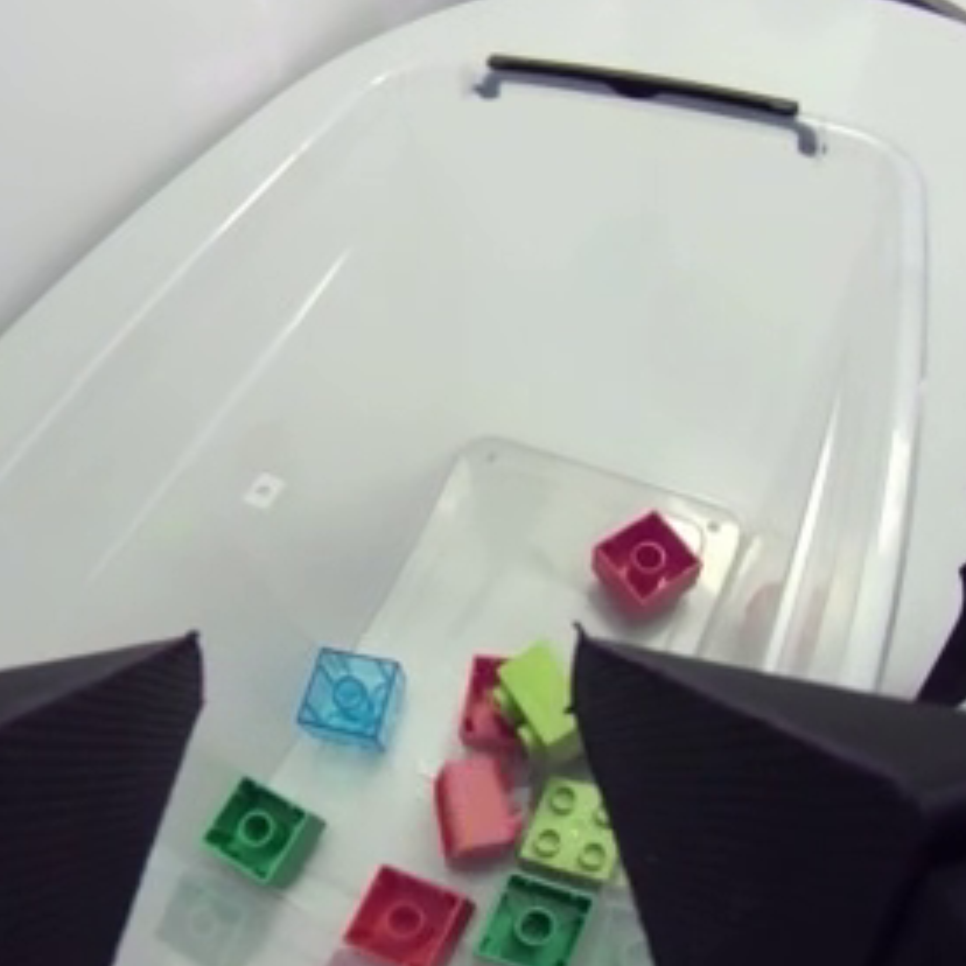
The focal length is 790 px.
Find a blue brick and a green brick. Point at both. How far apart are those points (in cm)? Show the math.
Blue brick: pixel (351, 701), depth ≈ 28.8 cm
Green brick: pixel (264, 834), depth ≈ 26.4 cm
Gap across the image ≈ 5.6 cm
Depth gap = 28.8 − 26.4 = 2.4 cm
Straight-line distance = √(gap across the image² + depth gap²) = √(5.6² + 2.4²) = 6.1 cm
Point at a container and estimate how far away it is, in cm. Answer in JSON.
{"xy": [537, 327], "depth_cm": 31.7}
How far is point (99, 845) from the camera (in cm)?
7.0
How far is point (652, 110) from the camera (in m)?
0.226
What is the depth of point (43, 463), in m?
0.179
